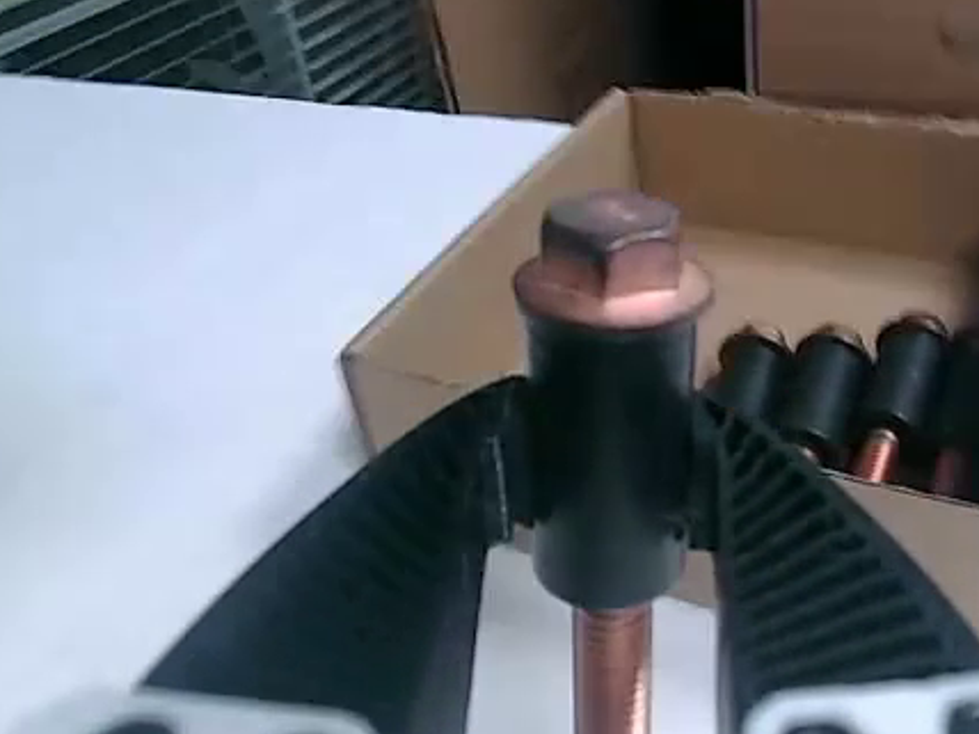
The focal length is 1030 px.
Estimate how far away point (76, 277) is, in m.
0.35
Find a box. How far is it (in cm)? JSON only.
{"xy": [824, 216], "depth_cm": 35.3}
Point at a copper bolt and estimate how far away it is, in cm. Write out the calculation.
Pixel: (611, 639)
Edge pixels: (575, 690), (648, 690)
Span in pixels = 648 − 575 = 73 px
Physical span ≈ 1.0 cm
Distance = focal length × physical span ÷ span in pixels = 1030 × 1.0 ÷ 73 = 14.1 cm
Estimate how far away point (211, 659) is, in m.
0.08
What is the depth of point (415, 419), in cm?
25.1
